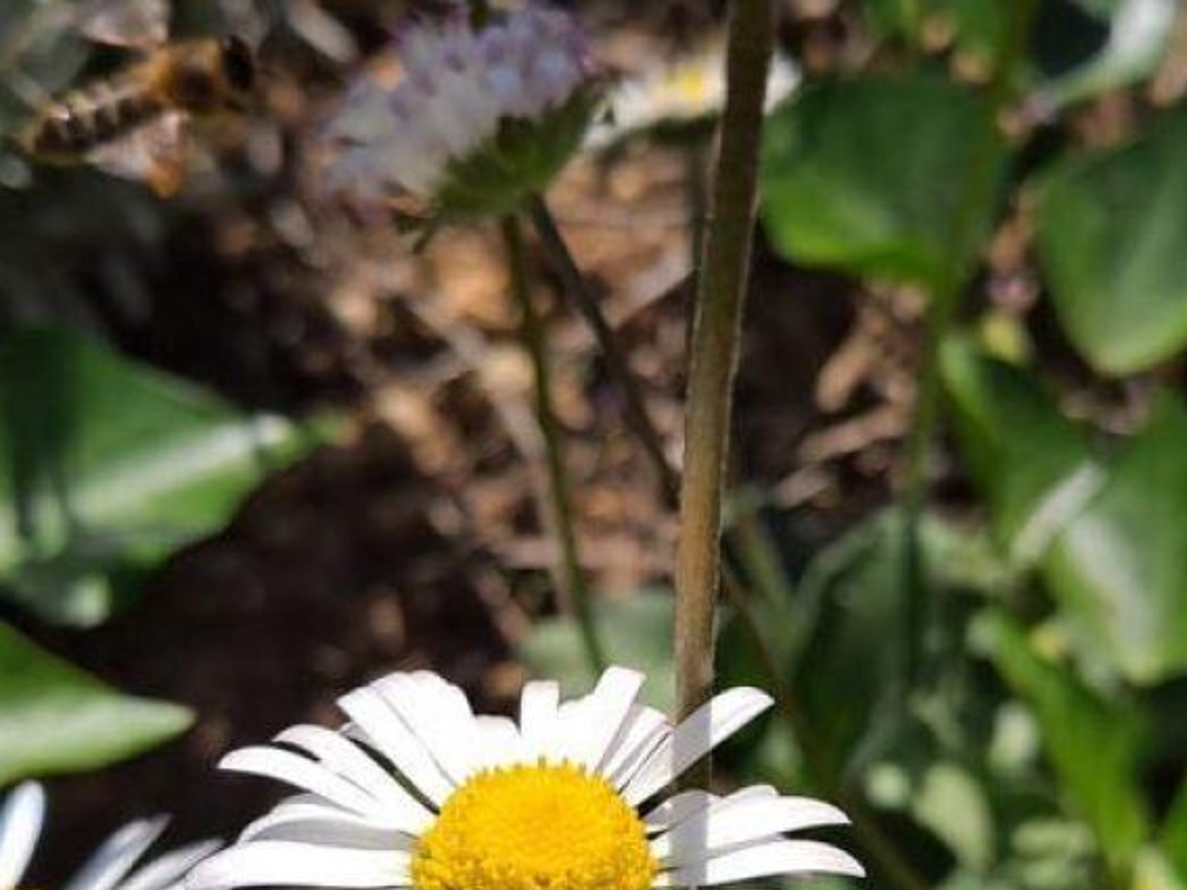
Say how far the bee at [147, 112] is from the yellow disc floret at [539, 865].
Answer: Around 7.7 cm.
Say how far pixel [382, 463] is from the green stem at [551, 453].
Answer: Around 8.8 cm.
Say how far pixel [216, 296] is from pixel [1152, 227].
Answer: Around 8.2 cm.
How much distance separates the camera from the yellow disc floret at [539, 865]?
Answer: Around 17.4 cm.
Say the depth of the bee.
Answer: Around 23.2 cm.
